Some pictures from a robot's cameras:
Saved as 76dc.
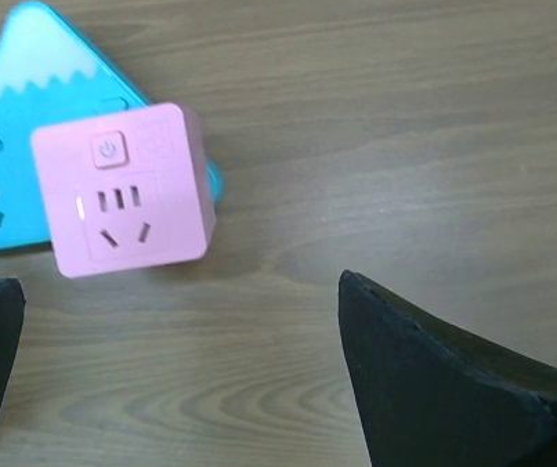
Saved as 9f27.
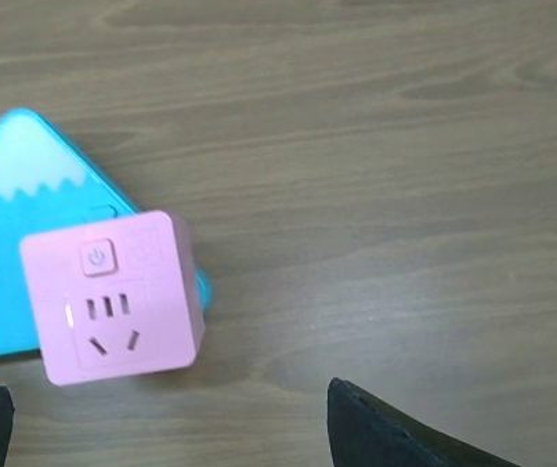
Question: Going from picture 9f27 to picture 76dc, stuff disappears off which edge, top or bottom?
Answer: top

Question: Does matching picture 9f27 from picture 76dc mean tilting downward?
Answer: no

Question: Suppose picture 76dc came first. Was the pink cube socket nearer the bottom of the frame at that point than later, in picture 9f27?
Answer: no

